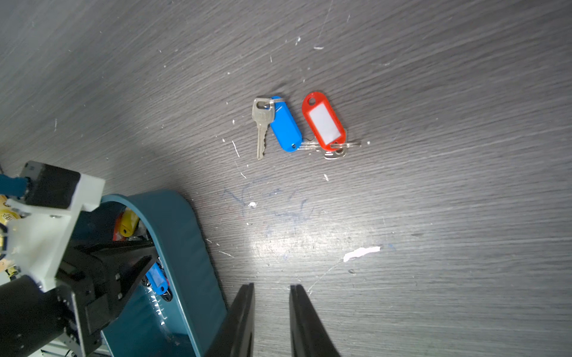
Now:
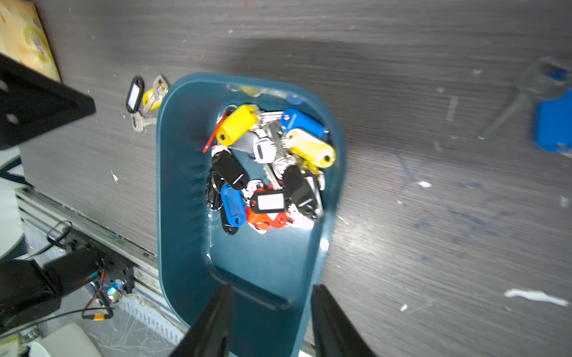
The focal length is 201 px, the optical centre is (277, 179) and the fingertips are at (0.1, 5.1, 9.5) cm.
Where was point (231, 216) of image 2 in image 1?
[157, 286]
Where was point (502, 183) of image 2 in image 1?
[289, 181]
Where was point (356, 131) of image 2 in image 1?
[199, 188]
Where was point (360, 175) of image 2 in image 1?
[217, 216]
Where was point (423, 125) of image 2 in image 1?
[228, 166]
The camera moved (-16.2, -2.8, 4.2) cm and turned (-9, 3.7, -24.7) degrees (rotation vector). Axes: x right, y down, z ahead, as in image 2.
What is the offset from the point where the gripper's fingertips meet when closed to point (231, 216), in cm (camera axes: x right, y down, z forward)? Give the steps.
Match in image 1: (157, 286)
Lens distortion: small
Without the rotation = (157, 286) rotated by (9, -3.7, 24.7) degrees = (118, 192)
Shift in x = 118 − 231 = -113 px
Pixels from centre = 118 − 277 = -159 px
Depth = (focal length × move right − pixels from centre × move ahead) / shift = (201 × (-16.2) − (-159) × 4.2) / (-113) = (-3256.2 − (-667.8)) / (-113) = -2588.4 / (-113) = 22.9 cm
Right of the camera ≈ -5.2 cm
Down from the camera ≈ 3.9 cm
Offset = (right, down, depth) − fingertips = (-5.2, 3.9, 22.9) − (0.1, 5.1, 9.5) = (-5.3, -1.2, 13.4) cm
If I closed now, would that point be between the fingertips? no
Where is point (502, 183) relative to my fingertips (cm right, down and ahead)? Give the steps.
Match in image 1: (289, 181)
Lens distortion: small
Without the rotation = (289, 181) rotated by (9, -3.7, 24.7) degrees = (281, 152)
Shift in x = 281 − 502 = -221 px
Pixels from centre = 281 − 277 = 4 px
Depth = (focal length × move right − pixels from centre × move ahead) / shift = (201 × (-16.2) − 4 × 4.2) / (-221) = (-3256.2 − 16.8) / (-221) = -3273 / (-221) = 14.8 cm
Right of the camera ≈ 16.7 cm
Down from the camera ≈ 0.2 cm
Offset = (right, down, depth) − fingertips = (16.7, 0.2, 14.8) − (0.1, 5.1, 9.5) = (16.6, -4.9, 5.3) cm
If I closed now, would that point be between the fingertips? no
